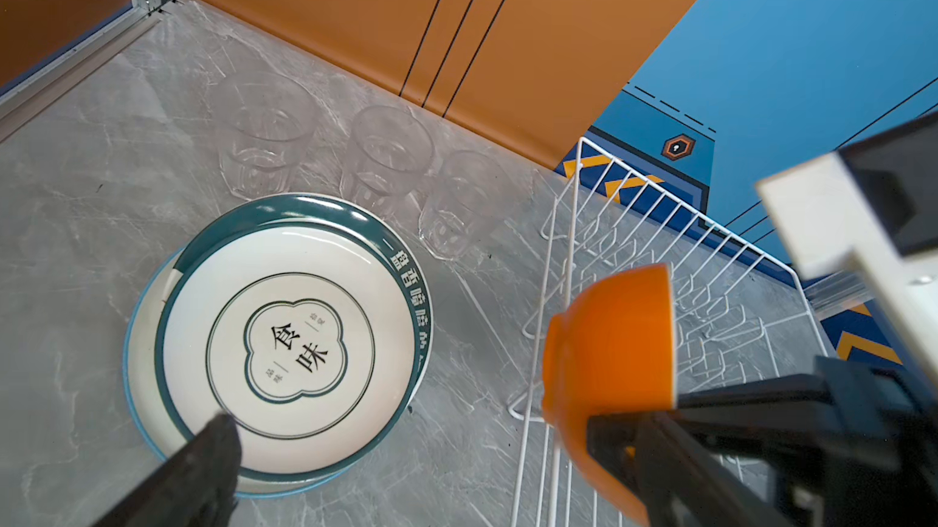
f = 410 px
1. How far does the stacked dark-rimmed plates located at (289, 338) sit to either side of the jaws?
Left: 110 millimeters.
2. if the hand moves 400 millimeters straight ahead, does it still fall short of the stacked dark-rimmed plates located at (289, 338)
No.
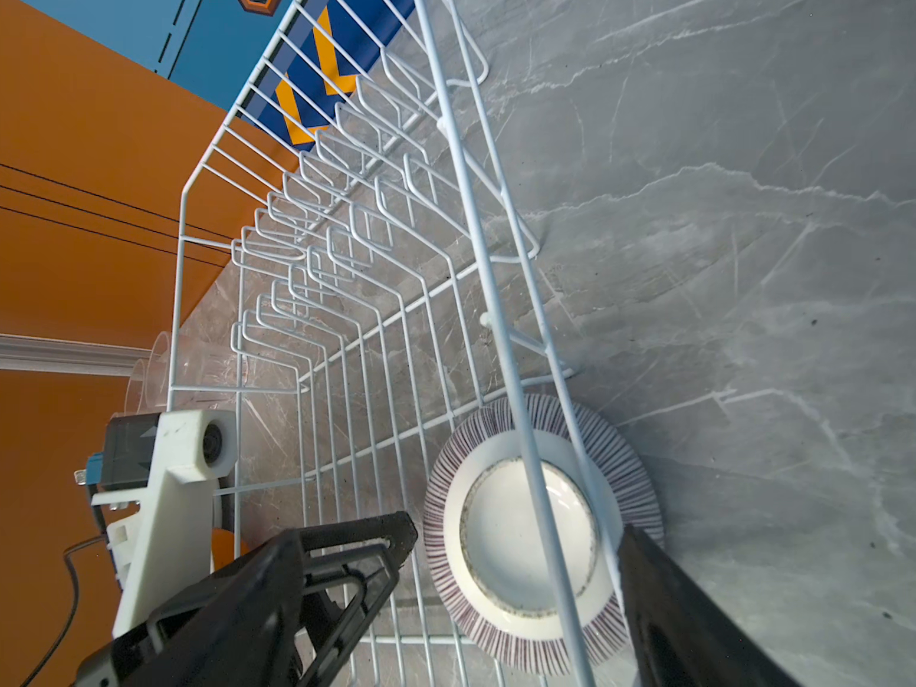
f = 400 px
3. How far does the bowl located at (525, 531) sit to either side of the jaws?
Right: 25 millimeters.
4. if the hand moves 50 millimeters straight ahead, does it still fall short of the bowl located at (525, 531)
No.
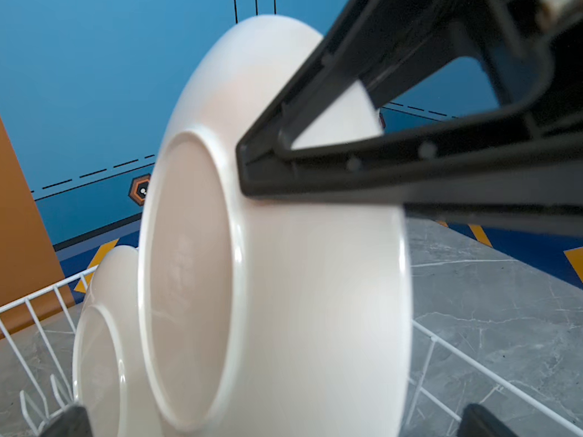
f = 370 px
5. How far does the upright plate located at (277, 302) sit to either side of the jaws?
Right: 1 millimeter.
